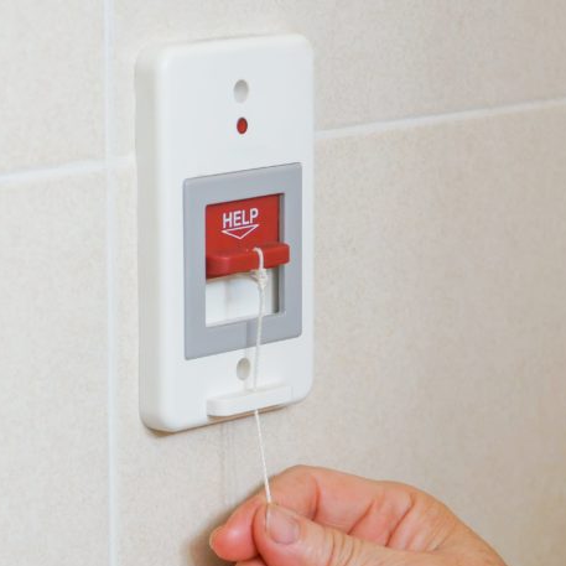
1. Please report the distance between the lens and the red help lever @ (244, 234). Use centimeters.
The distance between the lens and the red help lever @ (244, 234) is 68.8 cm.
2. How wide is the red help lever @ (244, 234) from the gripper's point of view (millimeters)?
Edge to edge, the red help lever @ (244, 234) spans 28 mm.
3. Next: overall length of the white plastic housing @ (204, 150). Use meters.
Taking its longest dimension, the white plastic housing @ (204, 150) measures about 0.117 m.
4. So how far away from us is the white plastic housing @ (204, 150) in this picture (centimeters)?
Measured from the camera, the white plastic housing @ (204, 150) is 67.1 cm away.
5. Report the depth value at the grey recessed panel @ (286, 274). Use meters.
Seen from the camera, the grey recessed panel @ (286, 274) lies at a depth of 0.700 m.
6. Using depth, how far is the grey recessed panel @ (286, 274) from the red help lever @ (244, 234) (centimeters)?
The direct distance between the grey recessed panel @ (286, 274) and the red help lever @ (244, 234) works out to 2.2 cm.
